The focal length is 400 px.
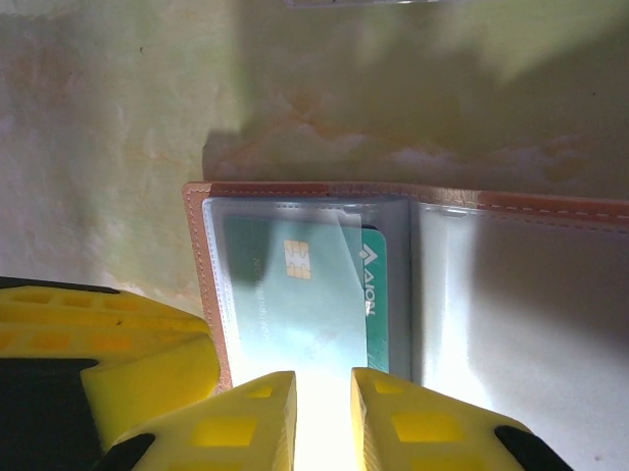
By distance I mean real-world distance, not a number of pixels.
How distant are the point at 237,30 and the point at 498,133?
0.264ft

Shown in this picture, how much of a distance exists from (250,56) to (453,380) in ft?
0.357

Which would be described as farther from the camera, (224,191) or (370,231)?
(224,191)

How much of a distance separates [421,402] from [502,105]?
64 millimetres

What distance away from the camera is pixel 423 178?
0.100 m

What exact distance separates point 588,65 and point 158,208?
0.482 feet

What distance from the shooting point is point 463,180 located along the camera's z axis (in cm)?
9.5

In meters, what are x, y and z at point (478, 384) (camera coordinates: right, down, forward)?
(0.042, 0.039, 0.102)

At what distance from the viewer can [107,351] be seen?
0.094 meters

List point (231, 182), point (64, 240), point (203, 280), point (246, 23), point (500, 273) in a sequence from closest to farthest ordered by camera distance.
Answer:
point (500, 273), point (246, 23), point (231, 182), point (203, 280), point (64, 240)

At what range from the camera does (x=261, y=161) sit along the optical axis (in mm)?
126

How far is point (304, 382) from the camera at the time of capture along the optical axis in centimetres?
12.4

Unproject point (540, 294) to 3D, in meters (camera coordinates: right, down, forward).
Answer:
(0.052, 0.013, 0.090)

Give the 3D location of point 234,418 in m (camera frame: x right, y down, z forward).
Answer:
(-0.014, 0.033, 0.071)

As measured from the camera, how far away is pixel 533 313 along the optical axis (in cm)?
9.1

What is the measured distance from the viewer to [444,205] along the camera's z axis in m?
0.096

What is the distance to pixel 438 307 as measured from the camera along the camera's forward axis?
0.103 meters

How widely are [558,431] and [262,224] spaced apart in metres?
0.091

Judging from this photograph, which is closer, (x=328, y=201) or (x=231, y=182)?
(x=328, y=201)

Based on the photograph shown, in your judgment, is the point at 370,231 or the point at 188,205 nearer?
the point at 370,231

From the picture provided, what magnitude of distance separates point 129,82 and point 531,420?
0.171m

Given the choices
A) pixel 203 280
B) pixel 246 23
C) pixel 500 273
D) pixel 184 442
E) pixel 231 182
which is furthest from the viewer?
pixel 203 280

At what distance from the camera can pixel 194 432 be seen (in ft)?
0.222
